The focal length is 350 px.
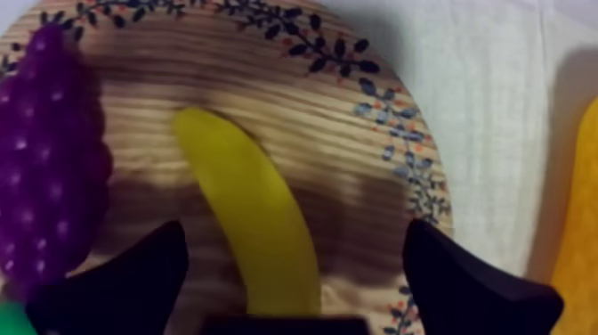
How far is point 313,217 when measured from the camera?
15.6 cm

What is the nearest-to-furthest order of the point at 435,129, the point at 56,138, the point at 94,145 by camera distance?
the point at 56,138, the point at 94,145, the point at 435,129

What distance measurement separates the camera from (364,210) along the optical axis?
0.508ft

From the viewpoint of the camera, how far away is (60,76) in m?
0.108

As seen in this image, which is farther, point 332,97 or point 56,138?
point 332,97

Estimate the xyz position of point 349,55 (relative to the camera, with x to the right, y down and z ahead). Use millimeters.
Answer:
(17, -48, 142)

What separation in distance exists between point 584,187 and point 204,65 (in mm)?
223

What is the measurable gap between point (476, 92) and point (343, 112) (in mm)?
78

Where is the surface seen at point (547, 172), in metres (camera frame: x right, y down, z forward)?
(0.148, 0.002, 0.178)

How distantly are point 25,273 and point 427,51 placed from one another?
21.1 cm

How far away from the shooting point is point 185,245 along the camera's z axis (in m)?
0.138

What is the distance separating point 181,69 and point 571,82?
23.0 centimetres

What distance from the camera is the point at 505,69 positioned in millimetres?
166

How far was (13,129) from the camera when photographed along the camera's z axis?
9.6 cm

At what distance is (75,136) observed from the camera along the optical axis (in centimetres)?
11.5

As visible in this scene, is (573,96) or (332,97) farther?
(573,96)

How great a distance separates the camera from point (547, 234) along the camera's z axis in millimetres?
184
